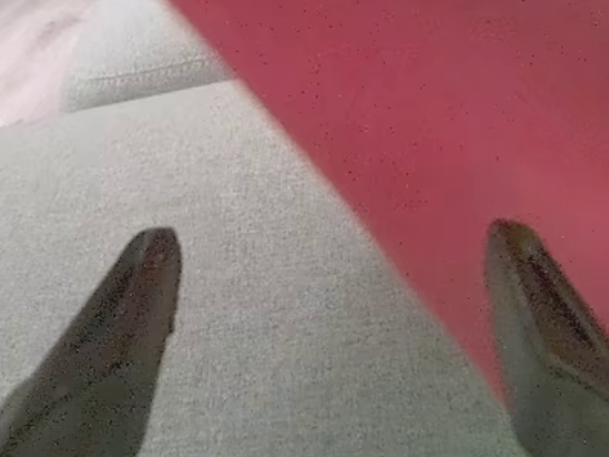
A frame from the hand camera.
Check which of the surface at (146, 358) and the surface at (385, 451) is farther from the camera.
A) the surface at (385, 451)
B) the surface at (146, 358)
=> A)
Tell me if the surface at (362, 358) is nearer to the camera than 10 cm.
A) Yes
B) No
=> B)
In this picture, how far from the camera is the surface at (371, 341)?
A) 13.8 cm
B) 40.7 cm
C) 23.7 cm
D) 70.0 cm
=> C)
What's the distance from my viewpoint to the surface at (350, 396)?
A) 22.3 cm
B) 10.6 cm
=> A)
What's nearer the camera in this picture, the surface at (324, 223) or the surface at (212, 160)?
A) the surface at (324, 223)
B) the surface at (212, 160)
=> A)
